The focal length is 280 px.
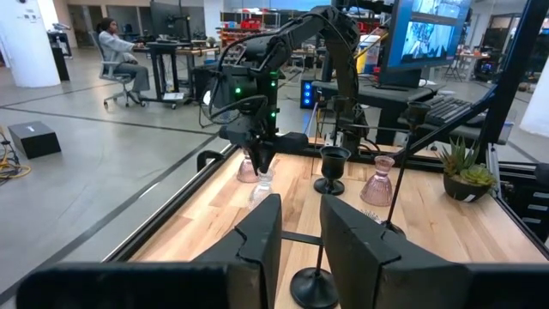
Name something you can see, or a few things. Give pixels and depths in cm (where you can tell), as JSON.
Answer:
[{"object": "seated person", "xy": [114, 45]}, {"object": "large screen", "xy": [425, 39], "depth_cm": 88.4}]

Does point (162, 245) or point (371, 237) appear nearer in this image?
point (371, 237)

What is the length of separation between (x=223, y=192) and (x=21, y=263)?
1.601 m

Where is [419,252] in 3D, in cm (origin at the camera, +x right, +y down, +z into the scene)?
(3.2, 2.2, 6.2)

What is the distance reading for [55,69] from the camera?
14.124 ft

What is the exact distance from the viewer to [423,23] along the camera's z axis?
0.855 meters

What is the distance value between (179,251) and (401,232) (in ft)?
1.244

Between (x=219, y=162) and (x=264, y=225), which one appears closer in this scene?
(x=264, y=225)

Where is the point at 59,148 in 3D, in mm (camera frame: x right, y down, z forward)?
(-2089, -71, 2632)

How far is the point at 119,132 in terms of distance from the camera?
297.1 cm

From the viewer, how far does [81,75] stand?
5.088 metres

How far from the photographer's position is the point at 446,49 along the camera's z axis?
0.978 meters

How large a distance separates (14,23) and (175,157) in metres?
3.560

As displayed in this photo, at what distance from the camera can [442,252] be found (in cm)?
44.3

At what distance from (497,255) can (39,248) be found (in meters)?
2.075

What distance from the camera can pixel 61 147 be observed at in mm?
2690

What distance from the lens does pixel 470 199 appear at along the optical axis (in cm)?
53.8

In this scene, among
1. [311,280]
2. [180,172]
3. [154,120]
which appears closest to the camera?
[311,280]
